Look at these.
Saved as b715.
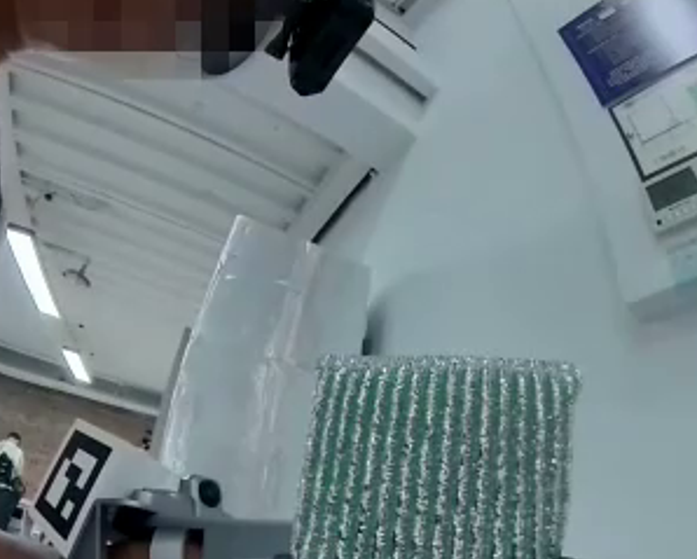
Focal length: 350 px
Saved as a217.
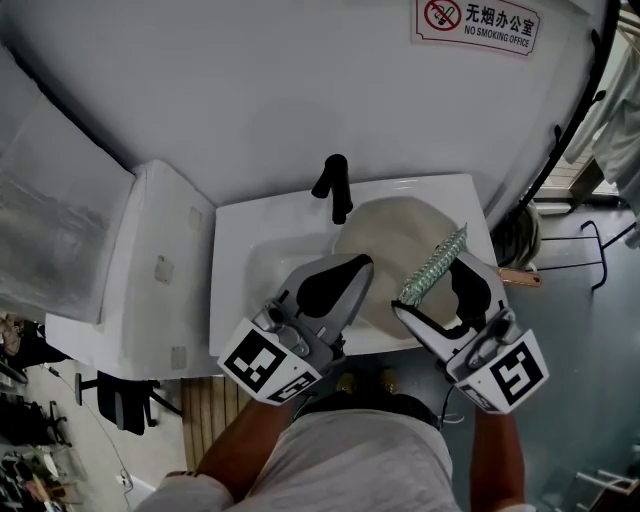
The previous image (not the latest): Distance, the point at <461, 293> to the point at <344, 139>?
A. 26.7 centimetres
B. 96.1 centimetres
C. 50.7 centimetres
B. 96.1 centimetres
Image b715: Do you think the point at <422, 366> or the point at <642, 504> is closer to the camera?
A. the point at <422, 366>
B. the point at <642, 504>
A. the point at <422, 366>
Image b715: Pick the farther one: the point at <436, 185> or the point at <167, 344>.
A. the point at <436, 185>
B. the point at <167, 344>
B. the point at <167, 344>
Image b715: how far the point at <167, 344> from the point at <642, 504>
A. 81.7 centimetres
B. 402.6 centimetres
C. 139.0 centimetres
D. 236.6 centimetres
B. 402.6 centimetres
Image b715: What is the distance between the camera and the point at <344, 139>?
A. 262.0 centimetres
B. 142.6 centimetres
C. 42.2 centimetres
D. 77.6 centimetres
B. 142.6 centimetres
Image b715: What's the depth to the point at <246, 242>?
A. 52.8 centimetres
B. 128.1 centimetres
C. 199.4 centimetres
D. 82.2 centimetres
D. 82.2 centimetres
